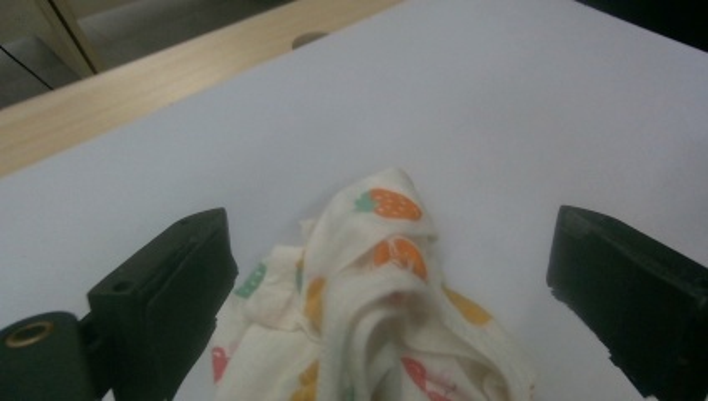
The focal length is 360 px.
Where in the image do you see the cloth, and how far from the camera (in m)? <376, 318>, 0.107 metres
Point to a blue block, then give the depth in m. This image doesn't seem to have a blue block in it.
Can you tell how far pixel <470, 157> is from the camera? Approximately 0.242 metres
